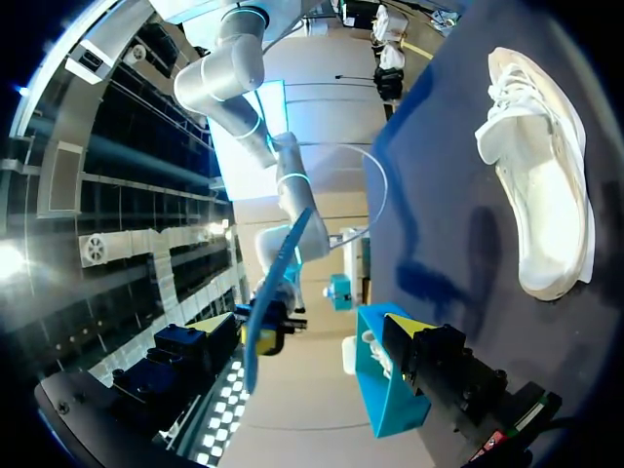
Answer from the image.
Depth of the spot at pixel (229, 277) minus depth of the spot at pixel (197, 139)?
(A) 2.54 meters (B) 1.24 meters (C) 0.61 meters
B
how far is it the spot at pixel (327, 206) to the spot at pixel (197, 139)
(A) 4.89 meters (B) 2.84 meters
A
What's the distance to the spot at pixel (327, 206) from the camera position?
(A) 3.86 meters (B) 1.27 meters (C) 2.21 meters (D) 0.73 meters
C
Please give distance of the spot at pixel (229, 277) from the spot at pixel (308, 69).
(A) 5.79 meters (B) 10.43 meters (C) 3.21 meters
A
